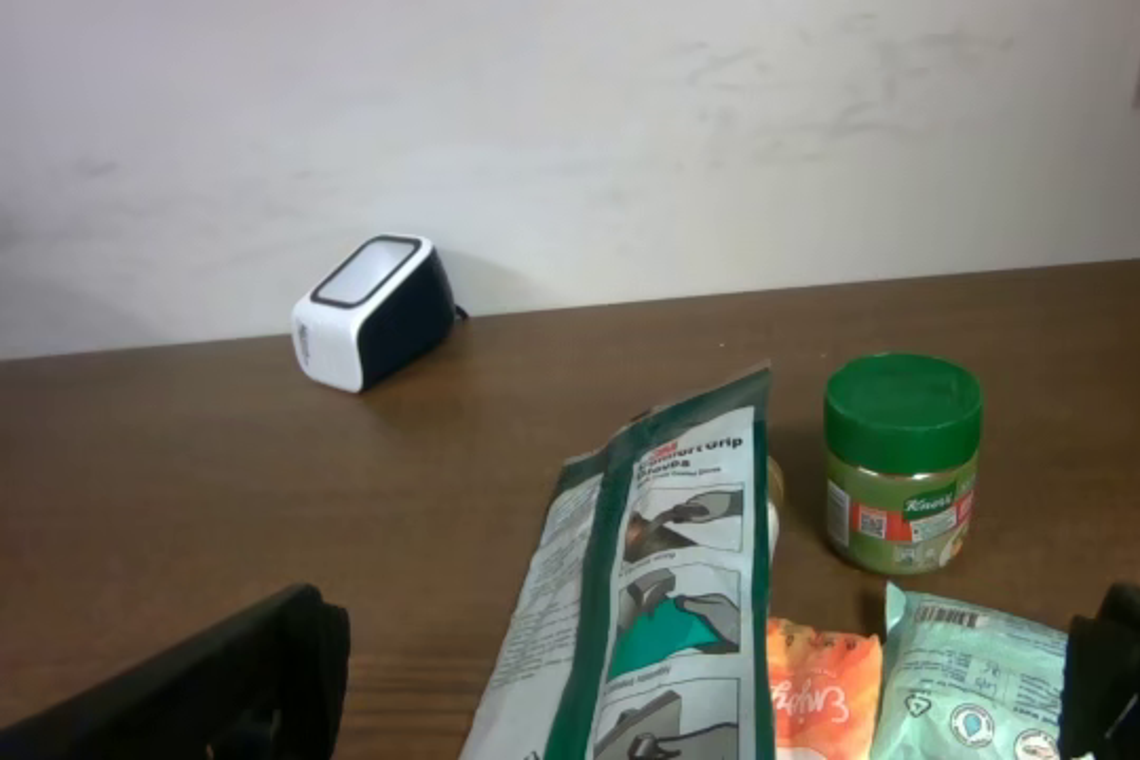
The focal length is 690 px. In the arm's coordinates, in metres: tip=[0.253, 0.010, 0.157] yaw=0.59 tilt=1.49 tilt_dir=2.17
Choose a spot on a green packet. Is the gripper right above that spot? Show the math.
Green packet: pixel (974, 661)
Where the gripper would land: below the picture
Error right in the picture ≈ 0.086 m
Error up in the picture ≈ 0.089 m
Picture right, in the arm's axes = (cos(yaw), sin(yaw)) = (cos(0.59), sin(0.59)) = (0.831, 0.556)
Picture up, in the arm's axes = (-sin(yaw), cos(yaw)) = (-0.556, 0.831)
Move = error right · picture right + error up · picture up = 0.086 · (0.831, 0.556) + 0.089 · (-0.556, 0.831) = (0.022, 0.122) m
Target = tip + move = (0.253, 0.010) + (0.022, 0.122) = (0.275, 0.132) m
Distance to move = √(0.022² + 0.122²) = 0.124 m
Lined up (within 0.02 m)? 0.124 ≥ 0.02, so no
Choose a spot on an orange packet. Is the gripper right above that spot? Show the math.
Orange packet: pixel (824, 663)
Where the gripper would land: below the picture
Error right in the picture ≈ 0.036 m
Error up in the picture ≈ 0.097 m
Picture right, in the arm's axes = (cos(yaw), sin(yaw)) = (cos(0.59), sin(0.59)) = (0.831, 0.556)
Picture up, in the arm's axes = (-sin(yaw), cos(yaw)) = (-0.556, 0.831)
Move = error right · picture right + error up · picture up = 0.036 · (0.831, 0.556) + 0.097 · (-0.556, 0.831) = (-0.024, 0.101) m
Target = tip + move = (0.253, 0.010) + (-0.024, 0.101) = (0.229, 0.111) m
Distance to move = √((-0.024)² + 0.101²) = 0.104 m
Lined up (within 0.02 m)? 0.104 ≥ 0.02, so no
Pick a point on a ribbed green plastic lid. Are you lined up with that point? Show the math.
Ribbed green plastic lid: pixel (902, 397)
Where the gripper would land: below the picture
Error right in the picture ≈ 0.087 m
Error up in the picture ≈ 0.181 m
Picture right, in the arm's axes = (cos(yaw), sin(yaw)) = (cos(0.59), sin(0.59)) = (0.831, 0.556)
Picture up, in the arm's axes = (-sin(yaw), cos(yaw)) = (-0.556, 0.831)
Move = error right · picture right + error up · picture up = 0.087 · (0.831, 0.556) + 0.181 · (-0.556, 0.831) = (-0.028, 0.199) m
Target = tip + move = (0.253, 0.010) + (-0.028, 0.199) = (0.225, 0.209) m
Distance to move = √((-0.028)² + 0.199²) = 0.201 m
Lined up (within 0.02 m)? 0.201 ≥ 0.02, so no
